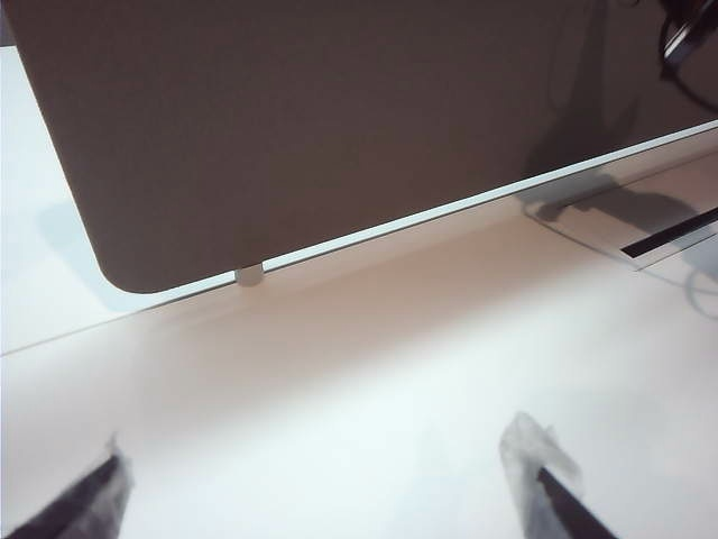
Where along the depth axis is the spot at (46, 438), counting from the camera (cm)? 30.7 centimeters
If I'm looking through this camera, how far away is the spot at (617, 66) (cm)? 49.1 centimeters
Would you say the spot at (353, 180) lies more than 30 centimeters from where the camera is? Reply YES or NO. YES
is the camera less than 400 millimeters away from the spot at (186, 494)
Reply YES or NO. YES
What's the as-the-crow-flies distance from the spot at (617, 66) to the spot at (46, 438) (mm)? 556 millimeters
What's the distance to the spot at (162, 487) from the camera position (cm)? 28.8 centimeters
